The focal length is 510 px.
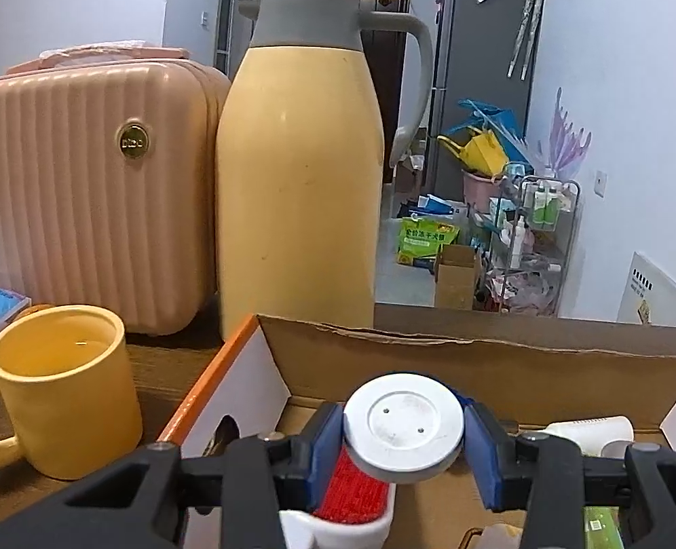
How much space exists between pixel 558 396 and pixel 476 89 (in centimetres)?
266.9

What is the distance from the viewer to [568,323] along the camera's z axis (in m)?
0.499

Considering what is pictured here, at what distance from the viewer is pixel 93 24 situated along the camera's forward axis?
228.6 cm

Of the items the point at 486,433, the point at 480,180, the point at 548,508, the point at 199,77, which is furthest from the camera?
the point at 480,180

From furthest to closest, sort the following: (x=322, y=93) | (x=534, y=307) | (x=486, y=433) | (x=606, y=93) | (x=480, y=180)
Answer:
(x=480, y=180) → (x=534, y=307) → (x=606, y=93) → (x=322, y=93) → (x=486, y=433)

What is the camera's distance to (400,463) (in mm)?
121

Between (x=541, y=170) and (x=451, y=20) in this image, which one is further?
(x=451, y=20)

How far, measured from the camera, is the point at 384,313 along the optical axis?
50.2 cm

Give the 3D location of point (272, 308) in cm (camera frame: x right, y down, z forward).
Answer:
(-5.2, 2.6, 39.9)

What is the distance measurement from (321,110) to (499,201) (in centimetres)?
194.7

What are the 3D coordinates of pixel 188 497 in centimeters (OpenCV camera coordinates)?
(-3.2, 4.6, 9.6)

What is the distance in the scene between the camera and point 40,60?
412 millimetres

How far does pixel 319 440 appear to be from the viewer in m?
0.113

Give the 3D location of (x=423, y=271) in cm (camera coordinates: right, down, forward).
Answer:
(44.8, -1.5, 265.6)

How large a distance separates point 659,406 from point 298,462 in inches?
12.83

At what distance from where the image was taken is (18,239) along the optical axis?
0.391 metres

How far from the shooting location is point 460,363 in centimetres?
32.5

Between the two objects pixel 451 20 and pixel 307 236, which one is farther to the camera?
pixel 451 20

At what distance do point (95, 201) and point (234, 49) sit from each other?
145.51 inches

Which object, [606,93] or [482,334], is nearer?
[482,334]

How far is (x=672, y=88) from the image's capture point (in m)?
1.108

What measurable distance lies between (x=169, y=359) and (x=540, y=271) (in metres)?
1.827

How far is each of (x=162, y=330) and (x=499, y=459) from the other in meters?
0.364
